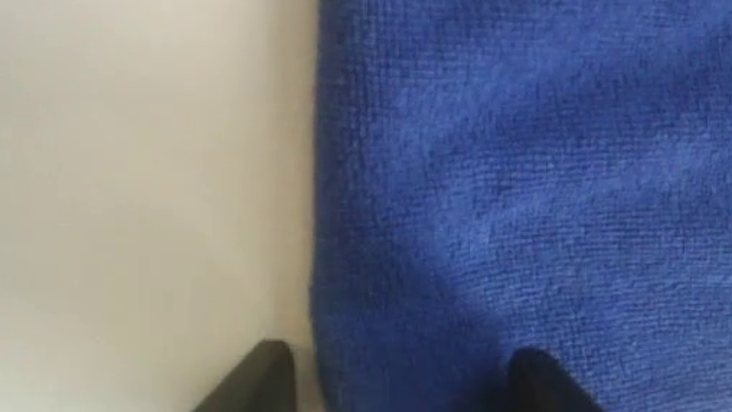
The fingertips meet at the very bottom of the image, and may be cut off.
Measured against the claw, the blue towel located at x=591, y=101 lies right.
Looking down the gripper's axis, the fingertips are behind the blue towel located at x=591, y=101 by 0.023 meters.
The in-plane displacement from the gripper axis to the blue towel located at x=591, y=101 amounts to 0.034 meters right and 0.046 meters up.
